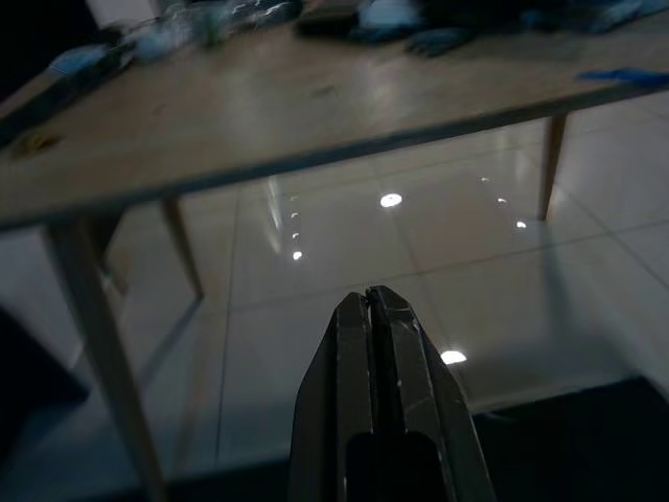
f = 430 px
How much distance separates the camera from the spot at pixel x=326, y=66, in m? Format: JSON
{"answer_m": 0.490}

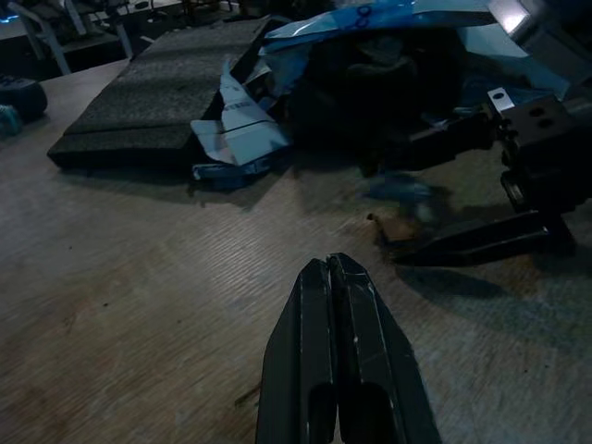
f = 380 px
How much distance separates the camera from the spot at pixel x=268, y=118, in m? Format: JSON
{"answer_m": 0.285}

